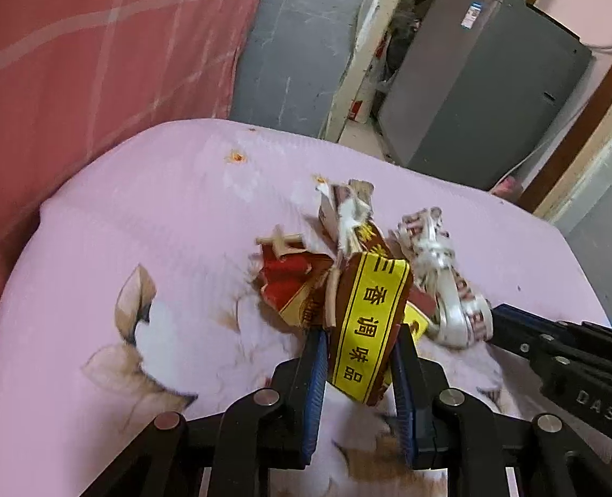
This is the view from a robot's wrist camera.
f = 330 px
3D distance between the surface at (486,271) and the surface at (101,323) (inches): 9.3
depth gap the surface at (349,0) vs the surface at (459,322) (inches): 12.9
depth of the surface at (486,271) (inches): 8.3
